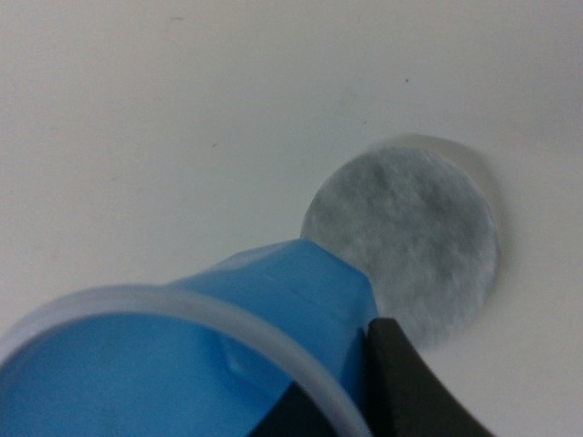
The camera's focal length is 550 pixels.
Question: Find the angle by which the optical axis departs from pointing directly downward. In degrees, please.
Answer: 25 degrees

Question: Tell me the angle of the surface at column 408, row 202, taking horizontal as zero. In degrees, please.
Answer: 2 degrees

